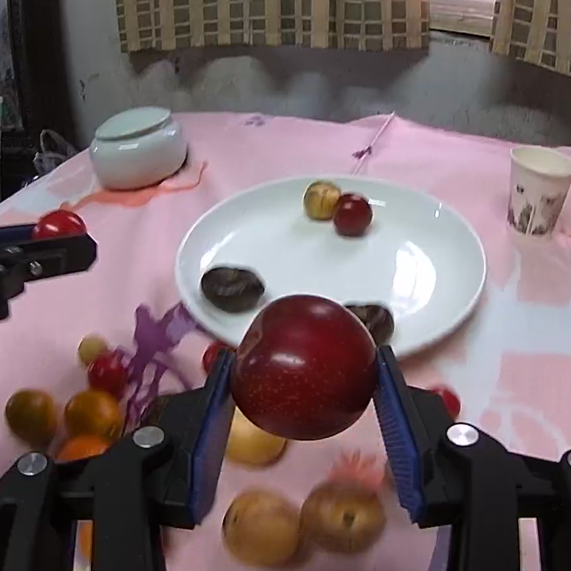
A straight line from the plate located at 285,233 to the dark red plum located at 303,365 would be 12 inches long.
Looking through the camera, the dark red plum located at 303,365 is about 4 inches away.
